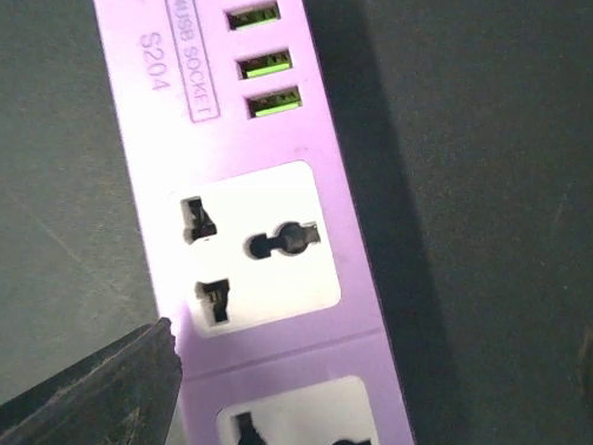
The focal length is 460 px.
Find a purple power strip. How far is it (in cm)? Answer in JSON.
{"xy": [192, 131], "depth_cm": 10.7}
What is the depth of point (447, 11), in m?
0.140
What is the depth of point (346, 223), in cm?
10.5
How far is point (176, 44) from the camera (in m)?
0.108
